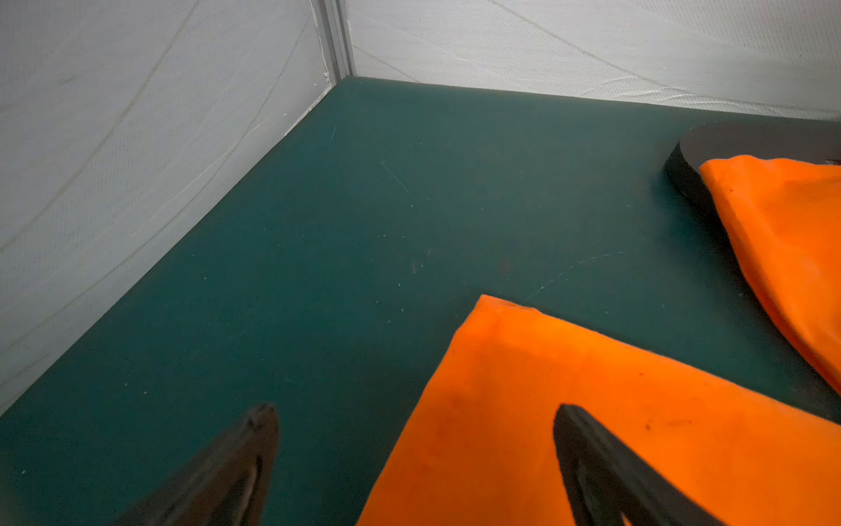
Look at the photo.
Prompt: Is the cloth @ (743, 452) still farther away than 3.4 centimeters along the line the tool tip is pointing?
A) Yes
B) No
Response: B)

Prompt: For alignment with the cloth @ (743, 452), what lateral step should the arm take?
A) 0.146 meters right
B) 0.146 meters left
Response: A)

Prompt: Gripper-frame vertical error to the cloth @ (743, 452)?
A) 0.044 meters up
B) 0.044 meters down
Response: B)

